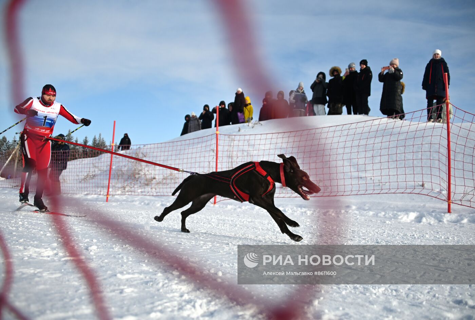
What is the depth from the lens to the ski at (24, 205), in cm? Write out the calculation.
Edges: (15, 210), (34, 206)
Real span across the line of sight ≈ 29.6 cm
Apparent span = √((34 − 15)² + (210 − 206)²) = 19 px
Focal length ≈ 320 px
Distance = focal length × real span ÷ apparent span = 320 × 29.6 ÷ 19 = 498.5 cm
